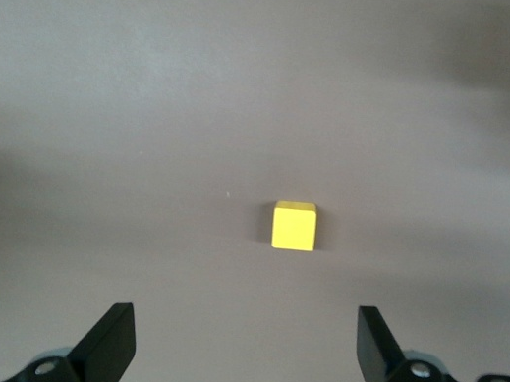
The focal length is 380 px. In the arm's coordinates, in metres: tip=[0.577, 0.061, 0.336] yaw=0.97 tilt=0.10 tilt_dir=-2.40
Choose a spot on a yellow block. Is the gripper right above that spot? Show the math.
Yellow block: at (295, 217)
Spot straight below the gripper: (288, 198)
Gap right in the picture ≈ 0.010 m
Gap up in the picture ≈ -0.015 m
Picture right, in the arm's axes = (cos(yaw), sin(yaw)) = (cos(0.97), sin(0.97)) = (0.565, 0.825)
Picture up, in the arm's axes = (-sin(yaw), cos(yaw)) = (-0.825, 0.565)
Move = gap right * picture right + gap up * picture up = 0.010 * (0.565, 0.825) + (-0.015) * (-0.825, 0.565) = (0.018, 0.000) m
Target = tip + move = (0.577, 0.061) + (0.018, 0.000) = (0.595, 0.061) m
Distance to move = sqrt(0.018^2 + 0.000^2) = 0.018 m
Lined up (within 0.02 m)? 0.018 < 0.02, so yes
